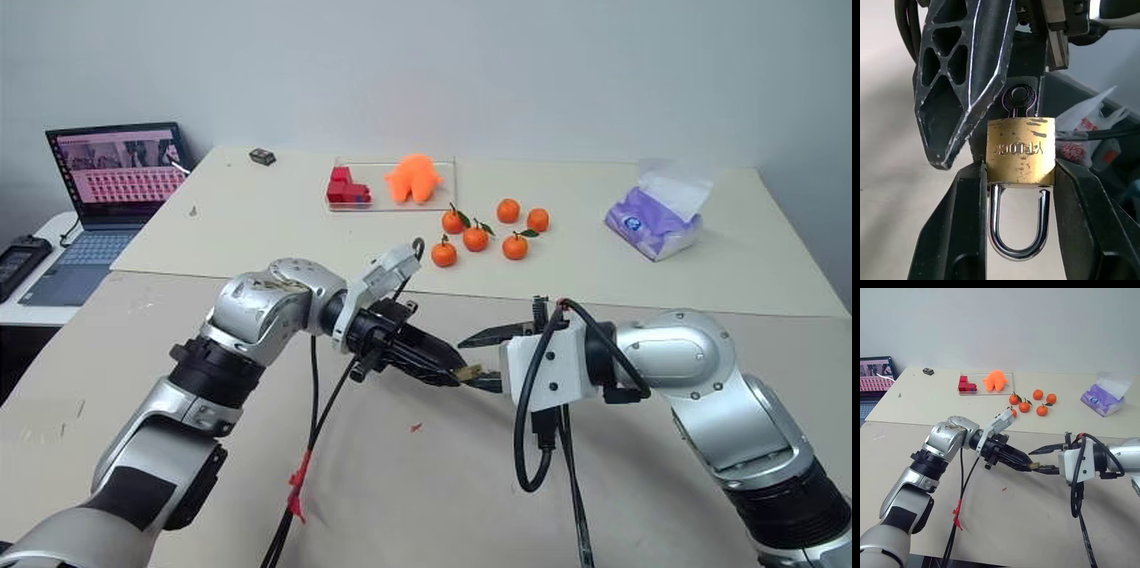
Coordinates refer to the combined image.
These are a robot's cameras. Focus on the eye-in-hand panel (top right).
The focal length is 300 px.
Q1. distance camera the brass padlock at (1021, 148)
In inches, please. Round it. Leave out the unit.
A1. 4

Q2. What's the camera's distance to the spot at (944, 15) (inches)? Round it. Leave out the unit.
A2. 3

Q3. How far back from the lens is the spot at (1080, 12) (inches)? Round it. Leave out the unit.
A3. 5

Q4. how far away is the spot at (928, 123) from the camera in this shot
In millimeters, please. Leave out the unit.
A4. 84

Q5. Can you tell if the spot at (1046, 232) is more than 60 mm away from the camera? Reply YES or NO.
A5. YES.

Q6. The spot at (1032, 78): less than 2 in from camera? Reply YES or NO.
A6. NO.

